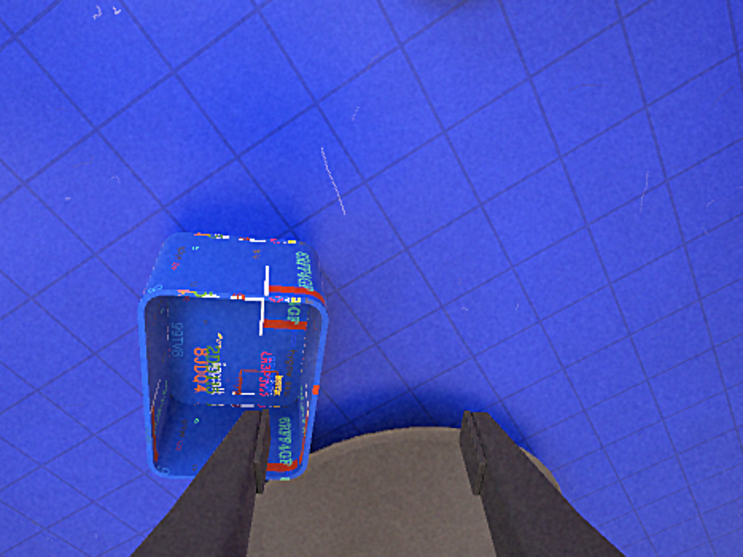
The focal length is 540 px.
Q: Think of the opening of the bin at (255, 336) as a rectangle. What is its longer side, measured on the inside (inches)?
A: 4.0
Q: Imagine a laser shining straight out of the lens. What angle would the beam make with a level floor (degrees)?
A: 60
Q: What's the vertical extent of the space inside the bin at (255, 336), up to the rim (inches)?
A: 2.0
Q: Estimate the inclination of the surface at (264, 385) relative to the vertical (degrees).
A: 90
